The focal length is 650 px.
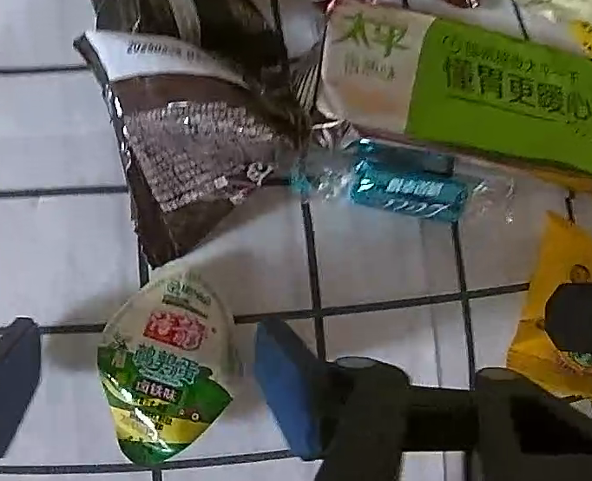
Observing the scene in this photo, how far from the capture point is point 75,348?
164 mm

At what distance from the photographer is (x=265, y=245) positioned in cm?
18.2

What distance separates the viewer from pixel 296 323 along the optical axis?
180 mm

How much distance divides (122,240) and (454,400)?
0.355ft

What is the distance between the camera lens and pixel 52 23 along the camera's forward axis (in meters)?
0.180

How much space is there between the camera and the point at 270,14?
0.650 ft

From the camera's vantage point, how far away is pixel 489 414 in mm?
89

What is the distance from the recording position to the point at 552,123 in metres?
0.191

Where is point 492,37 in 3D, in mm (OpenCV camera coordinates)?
(64, -61, 193)

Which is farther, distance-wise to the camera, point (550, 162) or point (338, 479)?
point (550, 162)

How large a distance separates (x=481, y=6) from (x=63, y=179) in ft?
0.508

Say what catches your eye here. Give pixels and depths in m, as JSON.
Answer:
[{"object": "small green-and-white packet", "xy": [167, 376], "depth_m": 0.152}, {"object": "dark brown wrapper", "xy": [200, 145], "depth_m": 0.152}]

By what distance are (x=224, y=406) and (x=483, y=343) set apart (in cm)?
8.3

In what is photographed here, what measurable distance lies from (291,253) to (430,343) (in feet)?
0.163

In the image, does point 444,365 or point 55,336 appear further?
point 444,365

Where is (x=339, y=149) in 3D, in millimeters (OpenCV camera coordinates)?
(12, -25, 180)

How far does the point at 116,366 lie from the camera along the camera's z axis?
153 millimetres

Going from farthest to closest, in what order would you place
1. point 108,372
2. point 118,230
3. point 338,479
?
1. point 118,230
2. point 108,372
3. point 338,479
